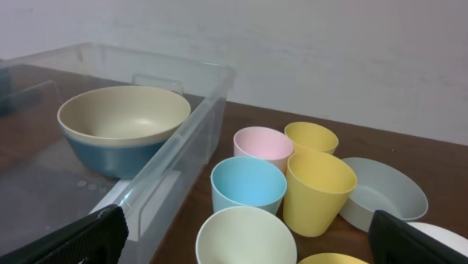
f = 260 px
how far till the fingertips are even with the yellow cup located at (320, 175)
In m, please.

0.201

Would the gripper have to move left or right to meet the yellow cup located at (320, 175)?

right

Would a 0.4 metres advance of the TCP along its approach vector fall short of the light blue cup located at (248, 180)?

no

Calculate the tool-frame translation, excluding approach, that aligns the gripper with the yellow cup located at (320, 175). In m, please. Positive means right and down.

[0.095, 0.108]

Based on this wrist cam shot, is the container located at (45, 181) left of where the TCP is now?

yes

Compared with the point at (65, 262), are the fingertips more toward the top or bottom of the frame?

top

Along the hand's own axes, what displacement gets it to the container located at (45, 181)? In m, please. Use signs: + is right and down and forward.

[-0.258, 0.117, 0.198]

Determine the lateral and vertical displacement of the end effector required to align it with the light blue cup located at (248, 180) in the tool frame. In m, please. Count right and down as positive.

[0.005, 0.099]

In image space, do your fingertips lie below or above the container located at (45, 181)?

below

